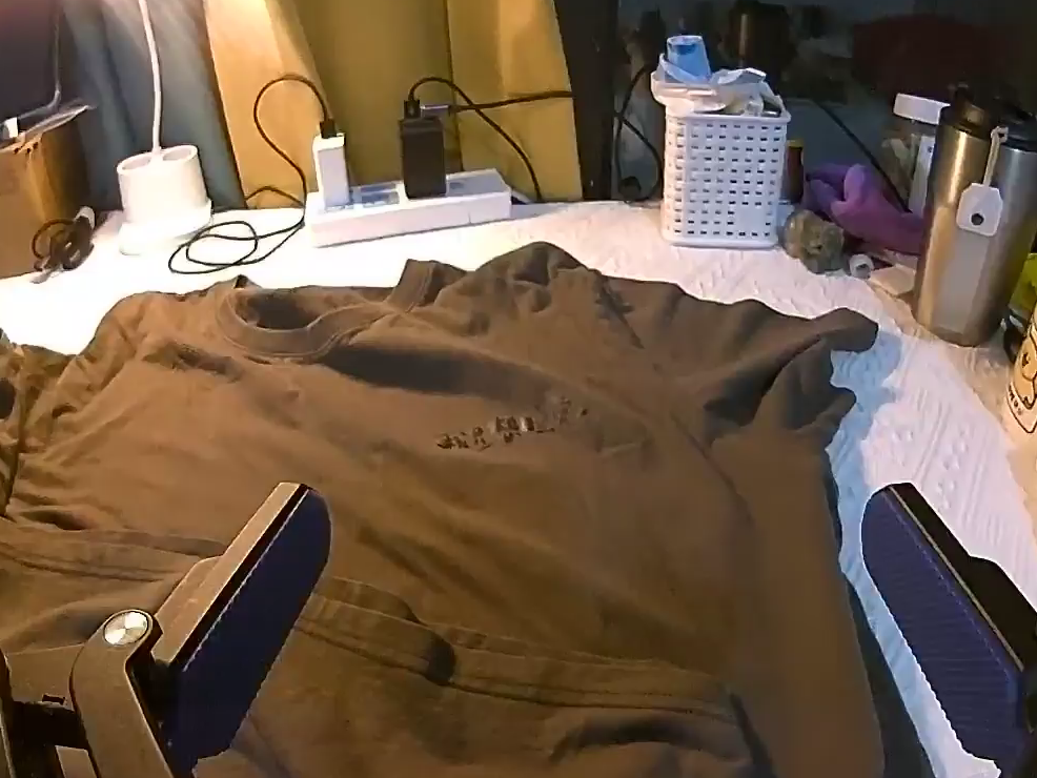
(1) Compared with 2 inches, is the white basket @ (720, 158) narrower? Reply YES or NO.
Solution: NO
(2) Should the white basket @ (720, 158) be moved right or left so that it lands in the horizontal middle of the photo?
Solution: Left
